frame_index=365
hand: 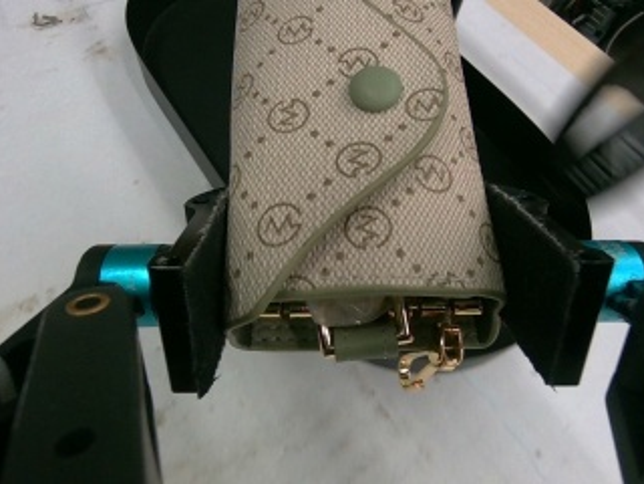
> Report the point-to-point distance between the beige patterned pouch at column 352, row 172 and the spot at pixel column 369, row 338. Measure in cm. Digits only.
3.4
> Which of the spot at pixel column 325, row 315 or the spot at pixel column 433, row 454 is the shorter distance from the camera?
spot at pixel column 325, row 315
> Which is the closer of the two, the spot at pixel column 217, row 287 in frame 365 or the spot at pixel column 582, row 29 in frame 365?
spot at pixel column 217, row 287 in frame 365
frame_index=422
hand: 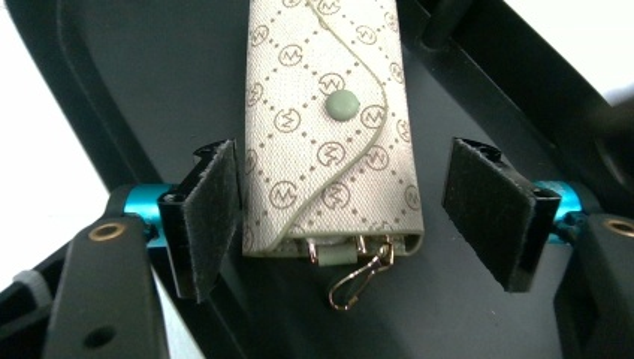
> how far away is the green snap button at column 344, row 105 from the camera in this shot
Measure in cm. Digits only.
9.4
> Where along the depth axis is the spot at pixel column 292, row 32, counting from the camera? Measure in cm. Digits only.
10.8
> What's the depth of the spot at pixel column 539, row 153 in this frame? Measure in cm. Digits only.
13.3
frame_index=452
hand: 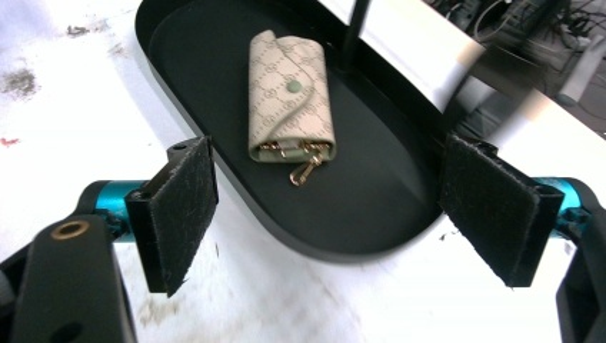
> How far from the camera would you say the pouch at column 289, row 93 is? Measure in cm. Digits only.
21.6
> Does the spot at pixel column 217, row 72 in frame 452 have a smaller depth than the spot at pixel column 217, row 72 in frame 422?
No.
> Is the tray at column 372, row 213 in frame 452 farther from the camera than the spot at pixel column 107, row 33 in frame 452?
No.
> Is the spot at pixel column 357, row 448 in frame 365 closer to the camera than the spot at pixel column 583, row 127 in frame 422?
No.
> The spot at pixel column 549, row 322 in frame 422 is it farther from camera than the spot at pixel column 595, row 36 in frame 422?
No.
